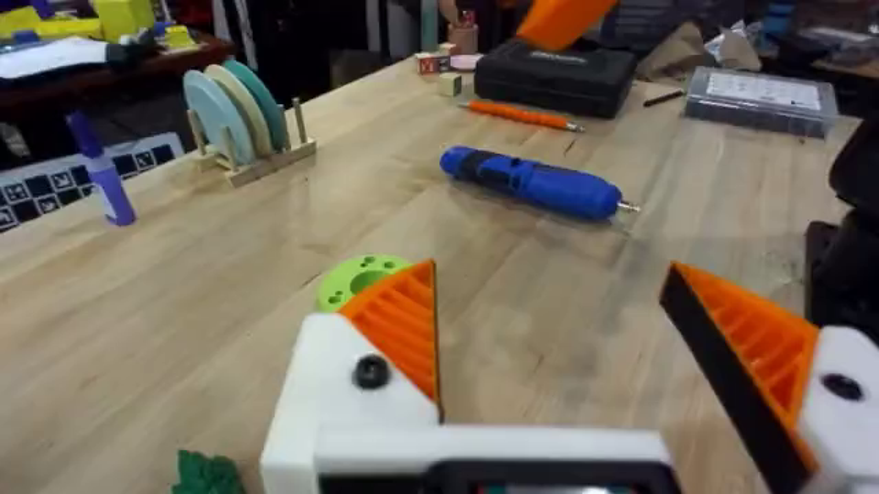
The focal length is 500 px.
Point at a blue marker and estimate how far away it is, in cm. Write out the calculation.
Pixel: (102, 170)
Endpoints: (78, 111), (124, 226)
Apparent size = √((124 − 78)² + (226 − 111)²) = 124 px
True size ≈ 11.7 cm
Distance from the camera = focal length × true size / apparent size = 500 × 11.7 / 124 = 47.2 cm
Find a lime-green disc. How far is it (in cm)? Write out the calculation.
Pixel: (367, 268)
Endpoints: (317, 299), (390, 255)
Apparent size = √((390 − 317)² + (299 − 255)²) = 85 px
True size ≈ 7.6 cm
Distance from the camera = focal length × true size / apparent size = 500 × 7.6 / 85 = 44.7 cm
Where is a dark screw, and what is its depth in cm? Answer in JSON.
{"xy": [374, 369], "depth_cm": 13.2}
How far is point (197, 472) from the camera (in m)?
0.27
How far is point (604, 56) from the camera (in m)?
0.82
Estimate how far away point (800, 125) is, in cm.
70.3
